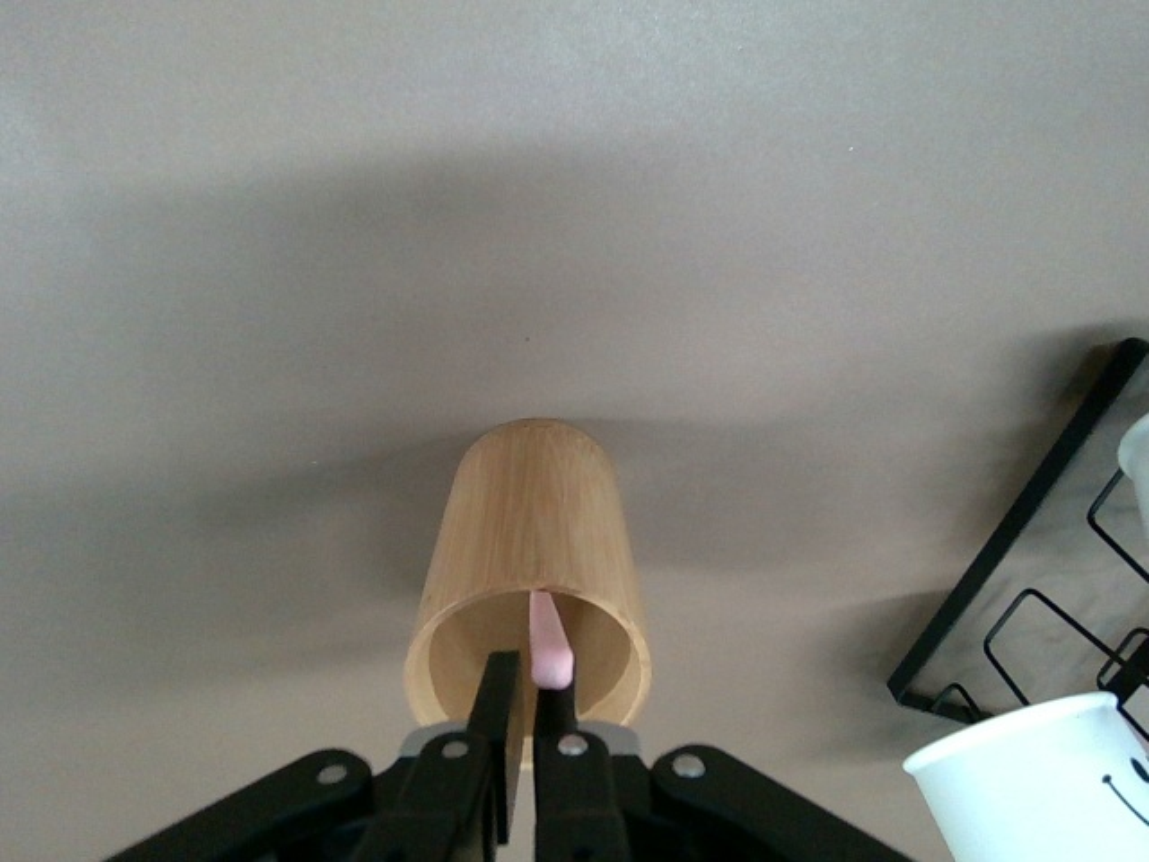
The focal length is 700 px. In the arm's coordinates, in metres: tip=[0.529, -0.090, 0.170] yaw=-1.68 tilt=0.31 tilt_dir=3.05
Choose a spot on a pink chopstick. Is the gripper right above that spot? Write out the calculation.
Pink chopstick: at (550, 645)
Spot straight below the gripper: (536, 618)
Error right in the image ≈ 0.004 m
Error up in the image ≈ 0.011 m (as if seen from straight overhead; perspective puts the point's pixel below the landing spot)
Image right, in the arm's axes = (cos(yaw), sin(yaw)) = (cos(-1.68), sin(-1.68)) = (-0.109, -0.994)
Image up, in the arm's axes = (-sin(yaw), cos(yaw)) = (0.994, -0.109)
Move = error right × image right + error up × image up = 0.004 × (-0.109, -0.994) + 0.011 × (0.994, -0.109) = (0.010, -0.005) m
Goal = tip + move = (0.529, -0.090) + (0.010, -0.005) = (0.539, -0.095) m
Length of the move = √(0.010² + (-0.005)²) = 0.011 m
Lined up (within 0.02 m)? 0.011 < 0.02, so yes
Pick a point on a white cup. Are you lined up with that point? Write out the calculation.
White cup: at (1052, 783)
Spot straight below the gripper: (536, 618)
Error right in the image ≈ 0.197 m
Error up in the image ≈ -0.117 m
Image right, in the arm's axes = (cos(yaw), sin(yaw)) = (cos(-1.68), sin(-1.68)) = (-0.109, -0.994)
Image up, in the arm's axes = (-sin(yaw), cos(yaw)) = (0.994, -0.109)
Move = error right × image right + error up × image up = 0.197 × (-0.109, -0.994) + (-0.117) × (0.994, -0.109) = (-0.138, -0.183) m
Goal = tip + move = (0.529, -0.090) + (-0.138, -0.183) = (0.391, -0.273) m
Length of the move = √((-0.138)² + (-0.183)²) = 0.229 m
Lined up (within 0.02 m)? 0.229 ≥ 0.02, so no
